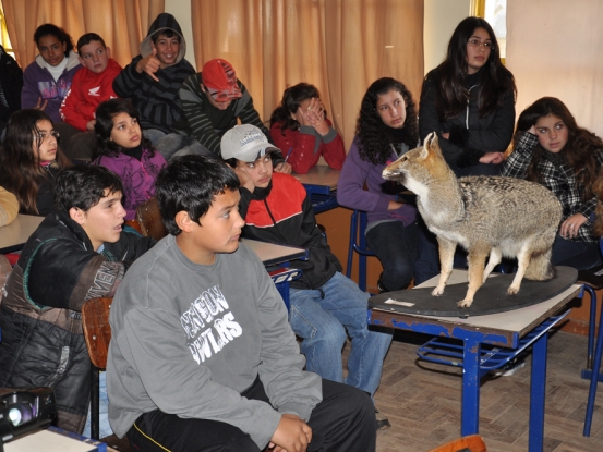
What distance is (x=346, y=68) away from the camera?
5.27 meters

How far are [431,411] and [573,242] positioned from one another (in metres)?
1.23

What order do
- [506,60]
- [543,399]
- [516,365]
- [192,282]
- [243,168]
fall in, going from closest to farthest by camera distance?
1. [192,282]
2. [543,399]
3. [243,168]
4. [516,365]
5. [506,60]

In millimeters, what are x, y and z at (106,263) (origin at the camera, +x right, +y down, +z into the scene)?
(-625, 119, 2335)

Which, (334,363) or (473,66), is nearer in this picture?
(334,363)

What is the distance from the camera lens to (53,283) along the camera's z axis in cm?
226

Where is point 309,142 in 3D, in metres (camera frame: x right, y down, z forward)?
(0.05, -0.59, 5.15)

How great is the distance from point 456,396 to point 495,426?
1.14 feet

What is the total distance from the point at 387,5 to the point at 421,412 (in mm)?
2885

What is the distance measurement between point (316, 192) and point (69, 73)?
2739 millimetres

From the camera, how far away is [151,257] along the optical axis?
205 centimetres

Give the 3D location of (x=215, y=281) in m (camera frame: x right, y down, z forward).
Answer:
(-0.25, 0.16, 2.13)

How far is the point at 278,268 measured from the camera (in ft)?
10.1

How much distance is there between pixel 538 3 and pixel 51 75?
153 inches

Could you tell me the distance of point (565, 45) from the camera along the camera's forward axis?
15.1 feet

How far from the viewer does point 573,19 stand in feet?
14.9

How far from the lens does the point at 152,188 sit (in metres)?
3.98

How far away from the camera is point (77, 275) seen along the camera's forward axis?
2.27 m

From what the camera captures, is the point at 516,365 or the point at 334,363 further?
the point at 516,365

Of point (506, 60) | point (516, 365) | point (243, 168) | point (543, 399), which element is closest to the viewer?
point (543, 399)

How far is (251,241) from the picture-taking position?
10.9ft

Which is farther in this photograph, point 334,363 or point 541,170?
point 541,170

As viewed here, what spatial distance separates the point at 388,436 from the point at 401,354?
3.39 ft
